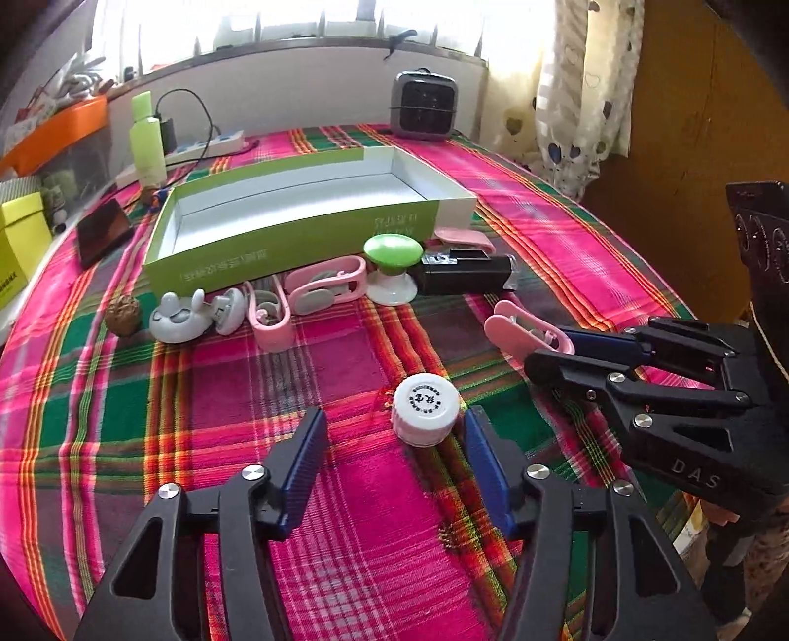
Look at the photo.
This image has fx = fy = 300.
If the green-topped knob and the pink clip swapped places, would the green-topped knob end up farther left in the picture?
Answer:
No.
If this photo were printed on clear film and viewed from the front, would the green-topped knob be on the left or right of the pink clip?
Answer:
Left.
